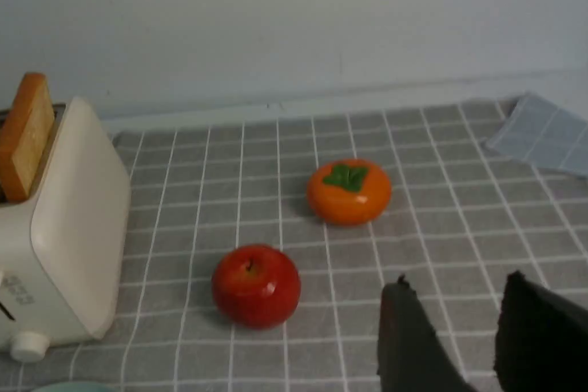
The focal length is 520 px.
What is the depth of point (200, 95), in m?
0.75
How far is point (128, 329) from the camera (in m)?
0.50
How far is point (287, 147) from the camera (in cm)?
66.2
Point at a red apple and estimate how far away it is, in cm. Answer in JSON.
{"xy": [256, 286], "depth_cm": 43.6}
